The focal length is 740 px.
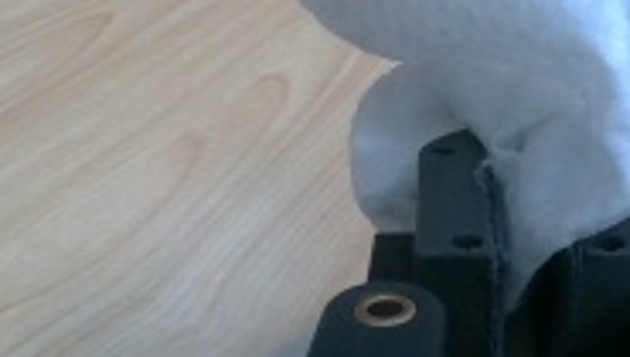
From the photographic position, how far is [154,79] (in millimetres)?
260

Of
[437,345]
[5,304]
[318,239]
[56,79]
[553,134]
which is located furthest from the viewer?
[56,79]

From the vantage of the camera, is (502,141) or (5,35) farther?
(5,35)

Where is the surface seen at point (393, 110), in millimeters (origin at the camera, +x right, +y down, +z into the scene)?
(11, -10, 104)

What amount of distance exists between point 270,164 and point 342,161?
23mm

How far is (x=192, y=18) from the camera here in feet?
0.932

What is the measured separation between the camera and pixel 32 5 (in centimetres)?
27.7

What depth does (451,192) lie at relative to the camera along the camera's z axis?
0.292ft

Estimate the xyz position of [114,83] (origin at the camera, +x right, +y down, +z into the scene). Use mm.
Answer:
(-65, -32, 257)

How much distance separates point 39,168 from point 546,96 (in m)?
0.179

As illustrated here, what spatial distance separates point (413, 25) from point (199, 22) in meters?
0.196

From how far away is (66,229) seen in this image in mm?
218

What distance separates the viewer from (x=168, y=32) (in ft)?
0.908

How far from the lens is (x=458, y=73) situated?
96 mm

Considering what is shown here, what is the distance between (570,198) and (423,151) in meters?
0.022

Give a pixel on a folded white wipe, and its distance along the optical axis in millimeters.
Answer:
(515, 52), 90 millimeters

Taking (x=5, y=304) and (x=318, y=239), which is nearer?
(x=5, y=304)

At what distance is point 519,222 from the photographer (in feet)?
0.290
